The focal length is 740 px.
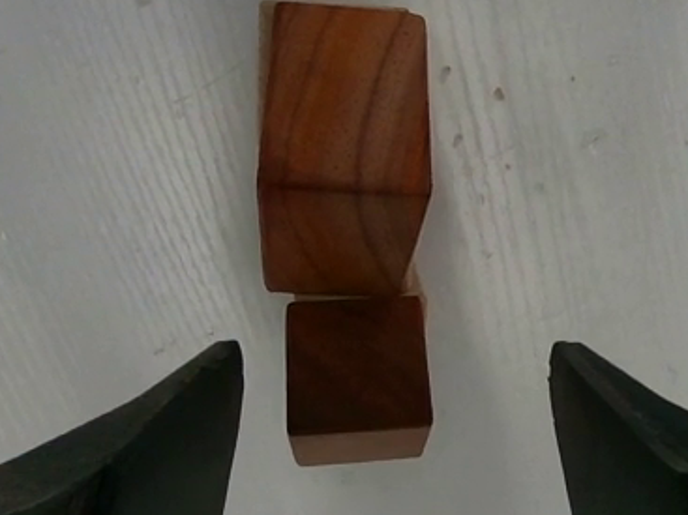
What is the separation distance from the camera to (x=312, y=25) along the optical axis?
0.458ft

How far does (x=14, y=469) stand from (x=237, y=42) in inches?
4.94

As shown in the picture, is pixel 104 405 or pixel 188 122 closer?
pixel 188 122

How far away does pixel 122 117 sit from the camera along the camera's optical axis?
0.191 metres

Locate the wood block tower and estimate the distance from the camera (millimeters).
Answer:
(344,163), 131 millimeters

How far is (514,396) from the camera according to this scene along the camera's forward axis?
0.216m

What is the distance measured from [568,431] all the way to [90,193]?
134mm

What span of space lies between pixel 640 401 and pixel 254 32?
0.424ft

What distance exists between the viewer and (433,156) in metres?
0.194

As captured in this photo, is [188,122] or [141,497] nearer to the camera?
[141,497]

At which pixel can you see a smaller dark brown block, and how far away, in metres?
(357, 381), 0.163 metres

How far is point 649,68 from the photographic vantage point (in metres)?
0.188

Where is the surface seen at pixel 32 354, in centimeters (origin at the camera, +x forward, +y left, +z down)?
(21.0, 8.5, 2.7)

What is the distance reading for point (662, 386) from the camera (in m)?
0.216

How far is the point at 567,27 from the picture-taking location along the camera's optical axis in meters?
0.185

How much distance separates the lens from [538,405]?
21.7 cm

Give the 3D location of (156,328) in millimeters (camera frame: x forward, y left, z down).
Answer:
(208, 51, 20)

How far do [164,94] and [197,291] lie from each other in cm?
5.3

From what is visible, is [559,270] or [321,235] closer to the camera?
[321,235]
